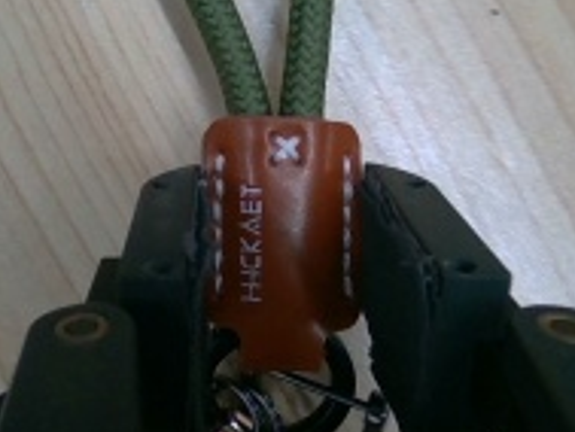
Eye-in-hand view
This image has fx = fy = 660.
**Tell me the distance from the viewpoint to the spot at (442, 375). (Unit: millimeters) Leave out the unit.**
76

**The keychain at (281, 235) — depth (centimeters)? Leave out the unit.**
8.6

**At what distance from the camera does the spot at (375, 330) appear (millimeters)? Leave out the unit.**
89

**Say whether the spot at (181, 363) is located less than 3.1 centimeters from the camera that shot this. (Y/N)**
N.

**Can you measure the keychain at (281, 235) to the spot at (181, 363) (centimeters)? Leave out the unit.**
2.2

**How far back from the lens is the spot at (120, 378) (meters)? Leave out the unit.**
0.061

